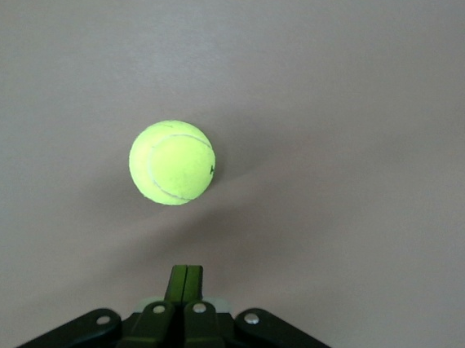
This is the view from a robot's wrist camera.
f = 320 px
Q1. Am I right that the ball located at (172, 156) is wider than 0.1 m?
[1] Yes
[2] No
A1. [2]

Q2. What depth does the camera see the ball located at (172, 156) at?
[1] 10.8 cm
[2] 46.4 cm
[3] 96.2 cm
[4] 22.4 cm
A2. [4]

